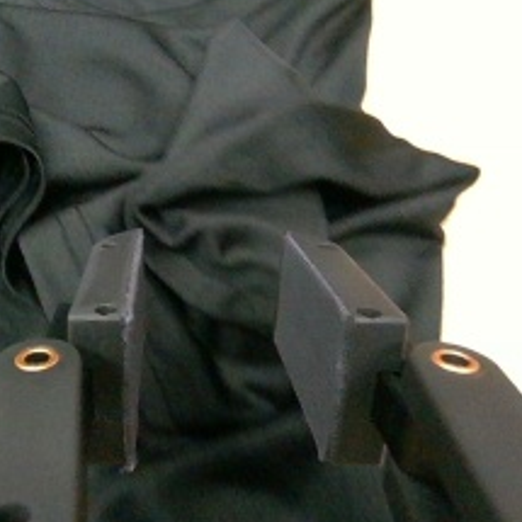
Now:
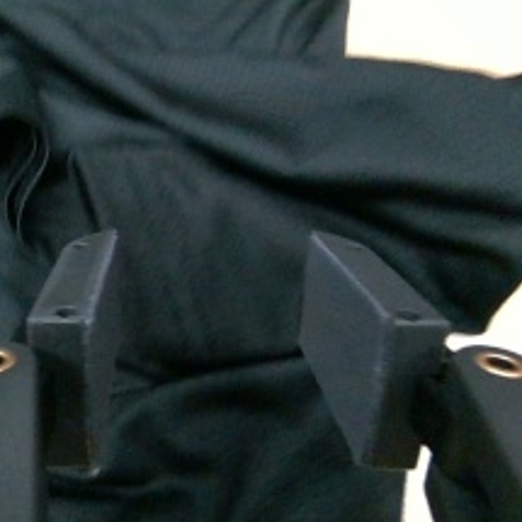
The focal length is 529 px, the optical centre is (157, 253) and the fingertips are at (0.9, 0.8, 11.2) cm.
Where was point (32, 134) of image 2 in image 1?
[23, 158]
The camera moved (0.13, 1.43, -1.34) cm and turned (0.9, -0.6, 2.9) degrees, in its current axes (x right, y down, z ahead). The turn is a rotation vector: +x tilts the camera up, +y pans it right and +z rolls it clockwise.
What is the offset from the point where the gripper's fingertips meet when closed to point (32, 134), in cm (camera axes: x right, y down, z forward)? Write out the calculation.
In image 1: (23, 158)
Lens distortion: small
Without the rotation = (23, 158) rotated by (-0.9, 0.6, -2.9) degrees = (25, 174)
Disparity in y = 174 − 134 = 40 px
Pixels from centre = 174 − 253 = -79 px
Depth = (focal length × move down − pixels from centre × move ahead) / disparity = (529 × 1.43 − (-79) × (-1.34)) / 40 = (756.47 − 105.86) / 40 = 650.61 / 40 = 16.3 cm
Right of the camera = (x − centre x) × depth / focal length = (32 − 157) × 16.3 / 529 = -3.9 cm
Down from the camera = (y − centre y) × depth / focal length = (134 − 253) × 16.3 / 529 = -3.7 cm
Offset = (right, down, depth) − fingertips = (-3.9, -3.7, 16.3) − (0.9, 0.8, 11.2) = (-4.8, -4.5, 5.1) cm
Would the fingertips close on that exact spot? no
